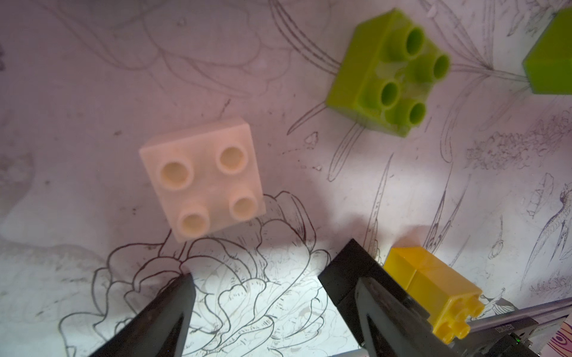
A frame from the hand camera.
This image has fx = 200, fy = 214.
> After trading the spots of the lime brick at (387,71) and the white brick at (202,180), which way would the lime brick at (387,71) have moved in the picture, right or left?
Left.
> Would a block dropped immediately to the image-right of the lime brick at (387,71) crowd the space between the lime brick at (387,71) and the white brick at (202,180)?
No.
